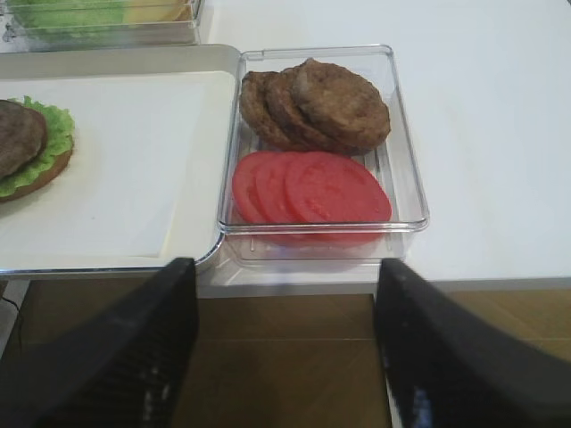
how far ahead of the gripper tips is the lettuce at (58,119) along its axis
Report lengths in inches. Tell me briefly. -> 11.0 inches in the pointing direction.
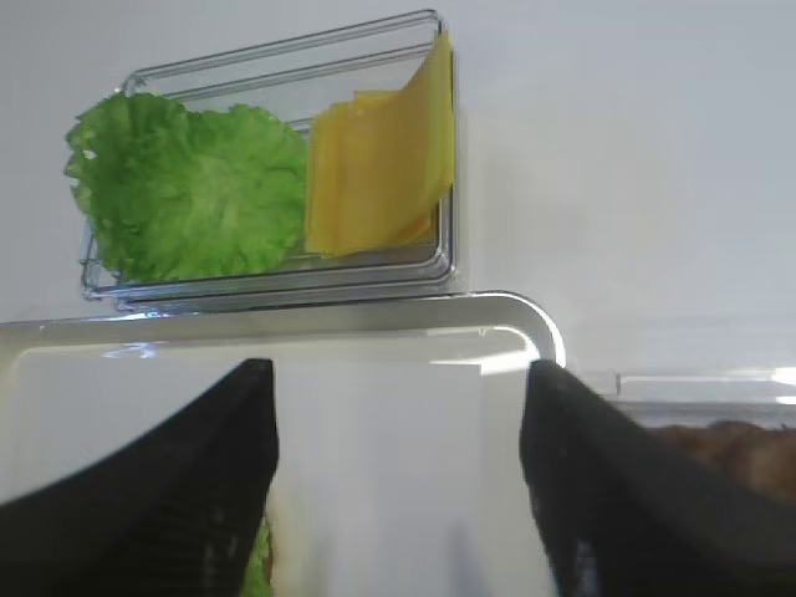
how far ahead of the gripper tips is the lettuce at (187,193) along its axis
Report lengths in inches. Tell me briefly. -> 9.5 inches in the pointing direction.
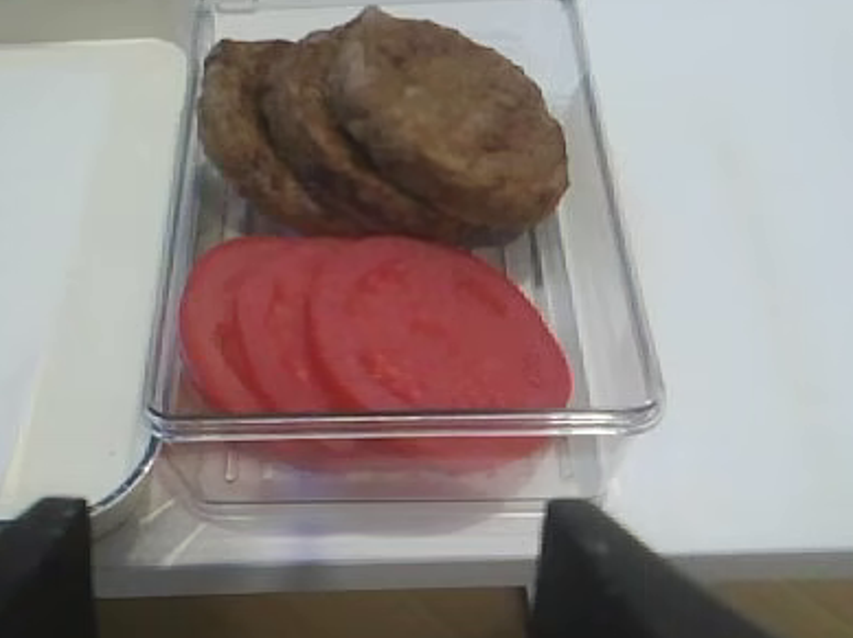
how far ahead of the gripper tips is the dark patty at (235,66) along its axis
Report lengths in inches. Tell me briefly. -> 10.4 inches in the pointing direction.
